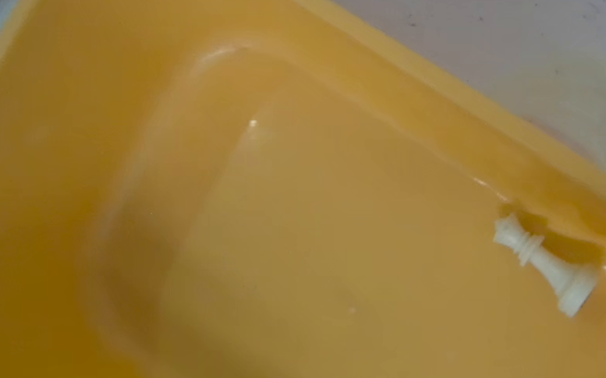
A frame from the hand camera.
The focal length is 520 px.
The distance between the camera and the spot at (605, 278) comes out to 163 millimeters.
From the lens, the spot at (505, 309) is about 180 millimeters away.
Of the spot at (511, 84) and the spot at (149, 267), the more distant from the viewpoint is the spot at (149, 267).
Of the two, the spot at (310, 104) and the spot at (483, 357), the farther is the spot at (310, 104).
From where the picture was taken, the spot at (512, 215) is about 178 millimeters away.
The distance of the spot at (512, 215) from the spot at (310, 104) is about 91 millimeters.
